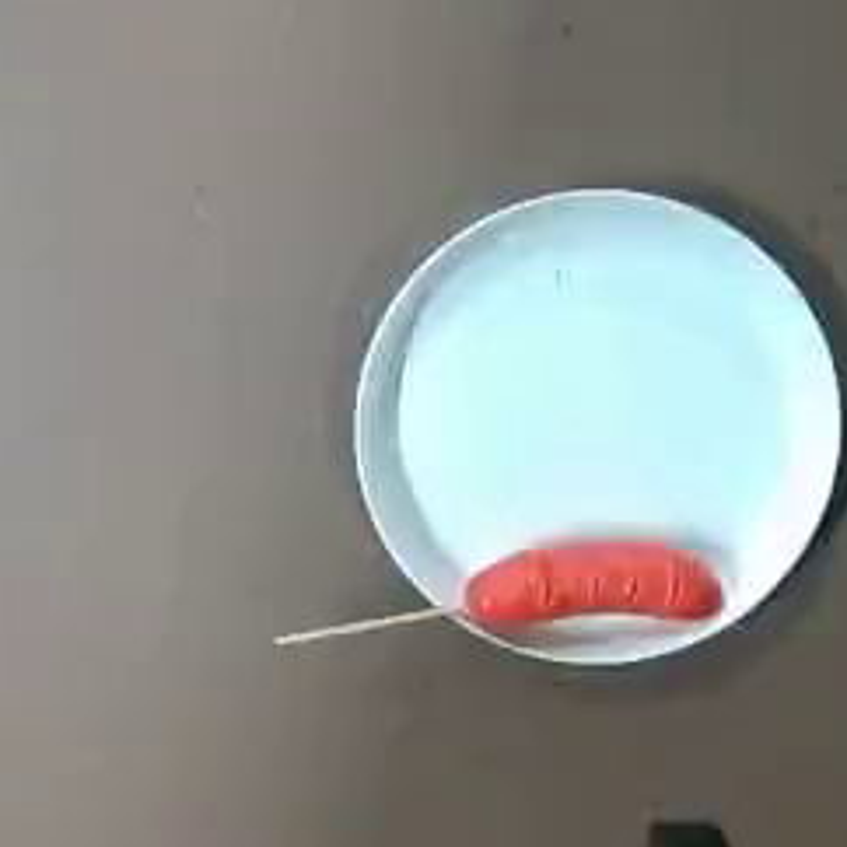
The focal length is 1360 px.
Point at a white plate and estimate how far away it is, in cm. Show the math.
Pixel: (596, 369)
Edge pixels: (355, 427), (841, 427)
Size in the image = 841 - 355 = 486 px
Real size ≈ 18.4 cm
Distance from the camera = focal length · real size / size in the image = 1360 · 18.4 / 486 = 51.5 cm
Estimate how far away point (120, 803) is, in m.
0.571
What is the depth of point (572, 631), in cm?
53.0
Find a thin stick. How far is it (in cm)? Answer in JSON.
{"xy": [425, 614], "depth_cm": 54.8}
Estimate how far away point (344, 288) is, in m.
0.536
